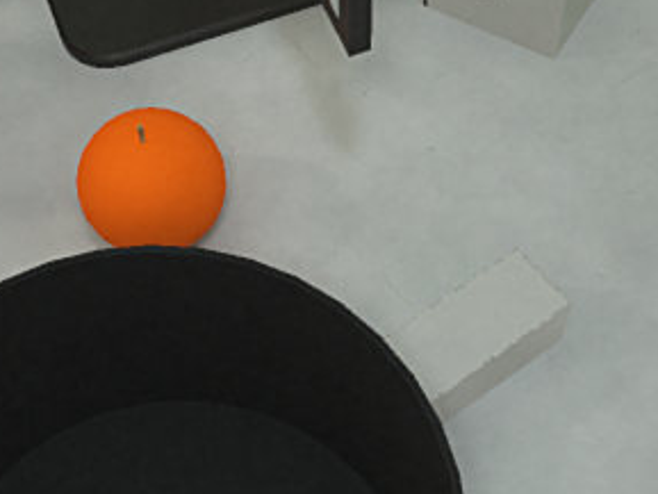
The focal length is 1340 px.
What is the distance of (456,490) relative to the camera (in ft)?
1.333

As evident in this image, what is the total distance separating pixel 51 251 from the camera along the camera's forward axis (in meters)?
0.586

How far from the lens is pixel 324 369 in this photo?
480 mm

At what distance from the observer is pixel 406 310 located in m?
0.569

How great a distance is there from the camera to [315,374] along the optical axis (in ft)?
1.599

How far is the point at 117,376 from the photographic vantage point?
1.704 ft

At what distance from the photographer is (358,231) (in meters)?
0.590

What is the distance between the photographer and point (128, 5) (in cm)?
64.8

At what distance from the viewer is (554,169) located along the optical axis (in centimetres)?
60.6
